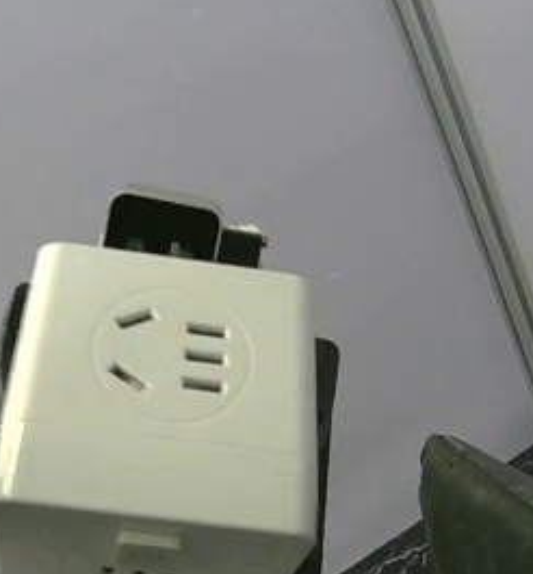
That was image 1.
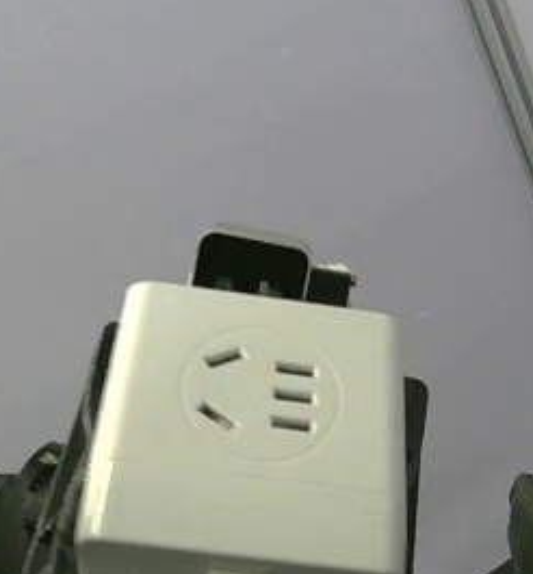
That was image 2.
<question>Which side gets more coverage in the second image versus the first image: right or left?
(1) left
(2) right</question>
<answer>1</answer>
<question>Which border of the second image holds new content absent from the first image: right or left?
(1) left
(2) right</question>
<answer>1</answer>
